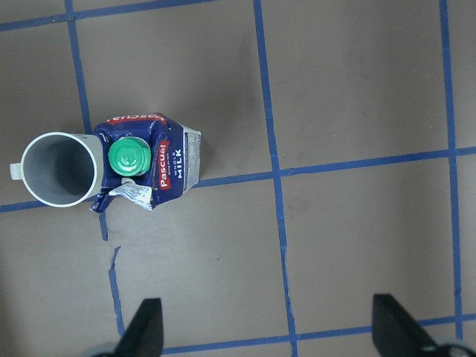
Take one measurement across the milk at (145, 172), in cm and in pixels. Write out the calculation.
Actual span ≈ 9.5 cm
Opposite edges: (145, 208), (147, 114)
Span in pixels = sqrt((147 - 145)^2 + (208 - 114)^2) = 94 px
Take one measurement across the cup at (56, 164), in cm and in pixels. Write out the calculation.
Actual span ≈ 8.3 cm
Opposite edges: (56, 132), (56, 207)
Span in pixels = 207 - 132 = 75 px
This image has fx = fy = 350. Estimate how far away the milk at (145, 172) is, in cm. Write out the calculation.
Distance = focal length * actual span / span in pixels = 350 * 9.5 / 94 = 35.4 cm
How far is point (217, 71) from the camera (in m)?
0.46
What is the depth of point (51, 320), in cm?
50.2
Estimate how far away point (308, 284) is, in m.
0.49
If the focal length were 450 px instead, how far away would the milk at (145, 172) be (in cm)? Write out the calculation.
Distance = focal length * actual span / span in pixels = 450 * 9.5 / 94 = 45.5 cm
